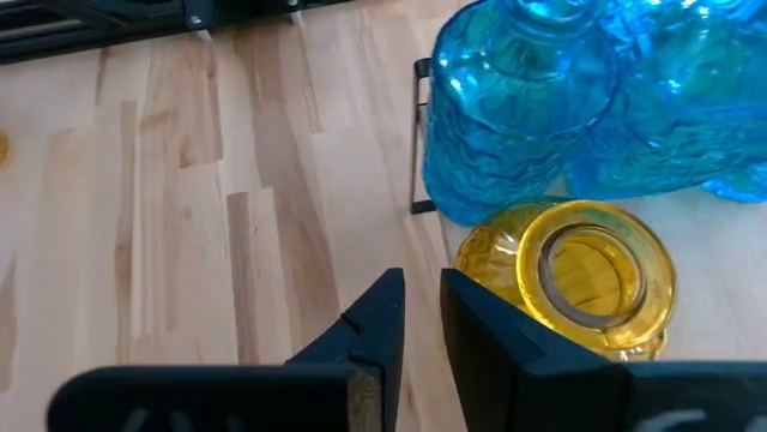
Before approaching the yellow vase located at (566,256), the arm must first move 4 centimetres right and 0 centimetres up.
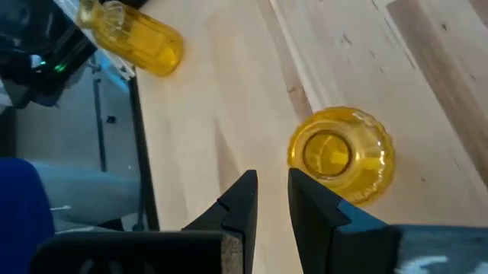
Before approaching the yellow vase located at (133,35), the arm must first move 14 centimetres left and 7 centimetres up.
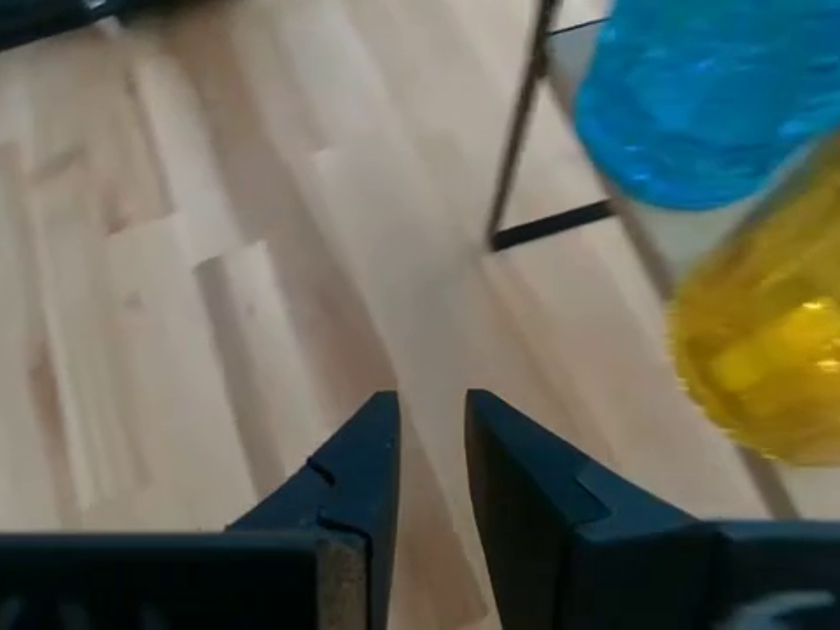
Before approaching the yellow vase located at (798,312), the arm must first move 7 centimetres right and 2 centimetres up.
